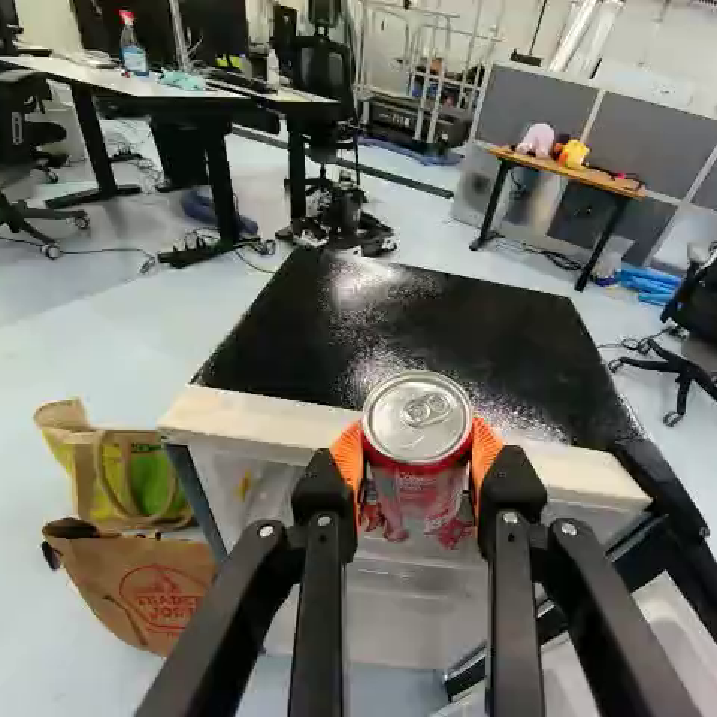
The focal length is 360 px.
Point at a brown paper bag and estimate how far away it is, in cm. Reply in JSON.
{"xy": [142, 583], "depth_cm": 68.1}
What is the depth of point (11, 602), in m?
0.777
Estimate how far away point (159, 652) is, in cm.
77.2
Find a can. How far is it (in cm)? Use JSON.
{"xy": [418, 414], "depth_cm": 19.1}
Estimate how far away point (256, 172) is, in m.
3.423
